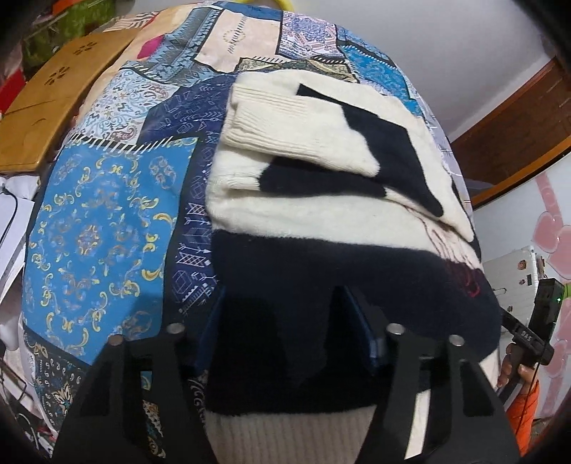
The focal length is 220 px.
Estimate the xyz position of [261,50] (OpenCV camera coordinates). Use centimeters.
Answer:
(-5.7, -41.0, 37.3)

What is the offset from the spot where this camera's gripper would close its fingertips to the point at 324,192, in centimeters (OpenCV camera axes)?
(2.9, -6.3, 3.1)

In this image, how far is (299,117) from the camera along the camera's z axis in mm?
171

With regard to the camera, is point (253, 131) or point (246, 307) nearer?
point (246, 307)

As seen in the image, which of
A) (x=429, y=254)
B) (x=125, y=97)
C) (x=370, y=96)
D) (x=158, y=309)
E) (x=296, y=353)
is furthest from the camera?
(x=370, y=96)

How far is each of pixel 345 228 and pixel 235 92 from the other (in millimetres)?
149

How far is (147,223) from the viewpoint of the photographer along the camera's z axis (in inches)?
5.54

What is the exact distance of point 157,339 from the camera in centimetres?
6.4

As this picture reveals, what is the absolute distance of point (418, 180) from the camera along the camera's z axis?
0.191m

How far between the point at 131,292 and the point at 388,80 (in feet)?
2.336

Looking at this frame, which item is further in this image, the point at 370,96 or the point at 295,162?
the point at 370,96

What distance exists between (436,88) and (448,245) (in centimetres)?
198.7

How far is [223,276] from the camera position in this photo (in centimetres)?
12.1

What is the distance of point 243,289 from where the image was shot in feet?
0.373

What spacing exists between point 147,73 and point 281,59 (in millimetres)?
300

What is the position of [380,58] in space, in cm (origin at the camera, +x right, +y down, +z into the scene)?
(29.2, -53.6, 47.8)

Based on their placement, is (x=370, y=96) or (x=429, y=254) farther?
(x=370, y=96)

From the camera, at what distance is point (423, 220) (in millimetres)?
172

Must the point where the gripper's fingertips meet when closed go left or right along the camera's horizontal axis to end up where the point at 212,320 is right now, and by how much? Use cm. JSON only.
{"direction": "left", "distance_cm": 3.1}

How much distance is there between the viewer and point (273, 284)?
0.377ft

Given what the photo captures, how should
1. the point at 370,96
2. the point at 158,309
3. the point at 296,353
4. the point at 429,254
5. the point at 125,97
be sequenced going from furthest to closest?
the point at 370,96 > the point at 125,97 > the point at 429,254 > the point at 158,309 > the point at 296,353

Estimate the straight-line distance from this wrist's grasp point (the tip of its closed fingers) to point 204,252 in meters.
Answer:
0.057

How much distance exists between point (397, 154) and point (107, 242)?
279 millimetres

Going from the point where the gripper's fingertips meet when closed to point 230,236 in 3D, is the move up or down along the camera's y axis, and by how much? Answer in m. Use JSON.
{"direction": "up", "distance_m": 0.031}

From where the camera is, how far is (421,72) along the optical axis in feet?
3.722

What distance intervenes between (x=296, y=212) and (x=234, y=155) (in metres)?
0.061

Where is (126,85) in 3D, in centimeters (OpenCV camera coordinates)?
(-21.3, -19.4, 18.3)
